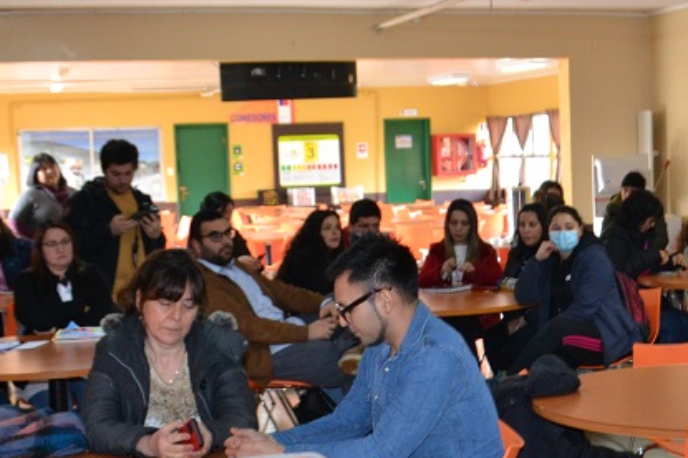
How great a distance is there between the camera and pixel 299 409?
721 cm

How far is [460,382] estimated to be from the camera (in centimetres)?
320

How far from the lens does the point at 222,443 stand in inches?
138

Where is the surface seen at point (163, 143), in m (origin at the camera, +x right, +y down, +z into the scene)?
(-2.89, -1.39, 21.17)

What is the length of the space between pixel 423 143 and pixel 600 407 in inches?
704

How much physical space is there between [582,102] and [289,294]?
653 centimetres

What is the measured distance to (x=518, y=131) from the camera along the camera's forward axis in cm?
2027

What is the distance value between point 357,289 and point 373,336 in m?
0.13

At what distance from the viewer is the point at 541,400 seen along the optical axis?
153 inches

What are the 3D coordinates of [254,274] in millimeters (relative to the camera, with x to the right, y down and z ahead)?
(-488, 255, 7160)

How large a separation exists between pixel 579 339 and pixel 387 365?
2808 mm

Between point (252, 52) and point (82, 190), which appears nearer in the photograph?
point (82, 190)

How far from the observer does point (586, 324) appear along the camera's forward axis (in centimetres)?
595

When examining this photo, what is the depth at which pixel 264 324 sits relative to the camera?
6003mm

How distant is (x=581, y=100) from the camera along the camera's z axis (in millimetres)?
12834

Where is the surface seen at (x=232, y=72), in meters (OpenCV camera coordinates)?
(-1.02, -1.47, 12.11)

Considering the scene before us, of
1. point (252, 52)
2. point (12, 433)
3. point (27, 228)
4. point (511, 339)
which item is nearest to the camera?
point (12, 433)

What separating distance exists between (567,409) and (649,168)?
31.1 ft

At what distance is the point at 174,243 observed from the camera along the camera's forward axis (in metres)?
16.8

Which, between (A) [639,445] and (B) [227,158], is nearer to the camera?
(A) [639,445]

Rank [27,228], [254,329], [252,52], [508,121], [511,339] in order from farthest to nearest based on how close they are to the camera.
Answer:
[508,121] → [252,52] → [27,228] → [511,339] → [254,329]

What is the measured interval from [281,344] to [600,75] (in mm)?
7732

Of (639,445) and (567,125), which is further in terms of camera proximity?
(567,125)
